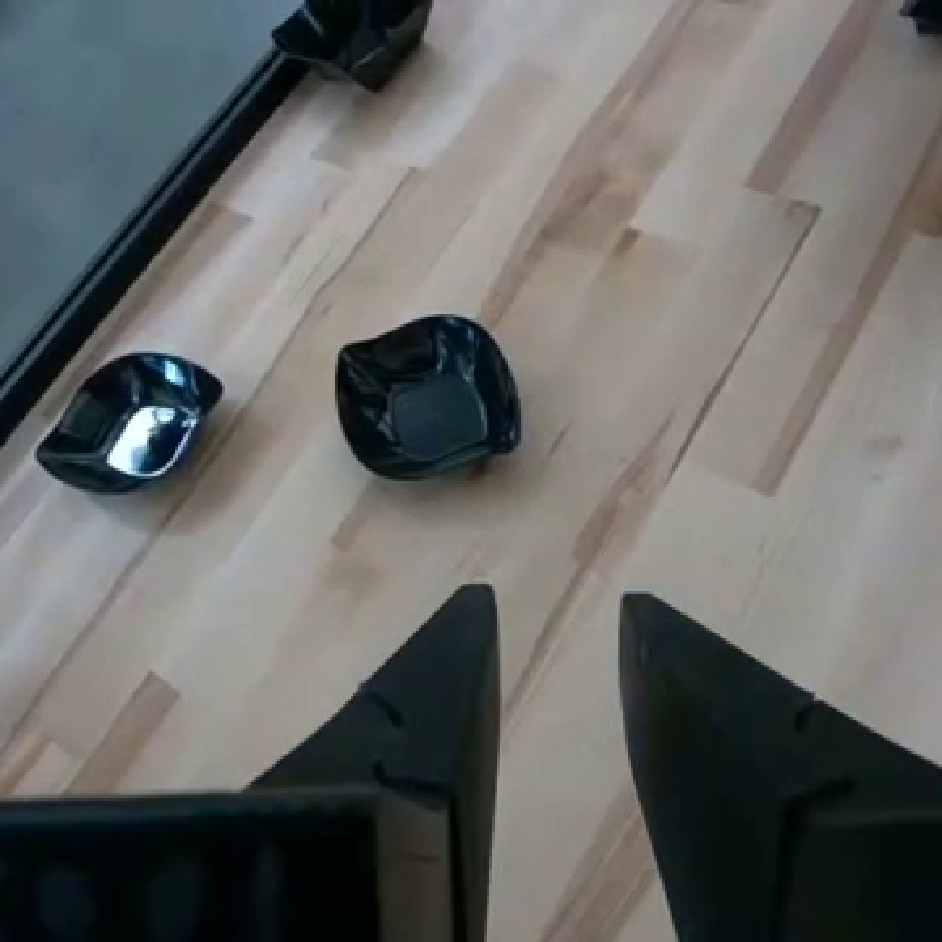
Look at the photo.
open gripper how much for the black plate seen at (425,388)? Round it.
Around 0.08 m.
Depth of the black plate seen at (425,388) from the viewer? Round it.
Around 0.42 m.
